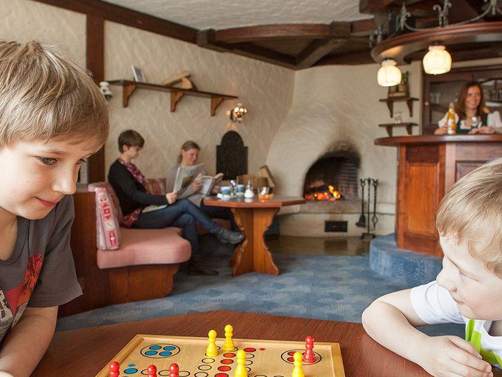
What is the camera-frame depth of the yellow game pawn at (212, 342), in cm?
81.9
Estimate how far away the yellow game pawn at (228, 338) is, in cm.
84.2
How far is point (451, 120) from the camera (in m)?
4.53
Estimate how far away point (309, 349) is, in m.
0.80
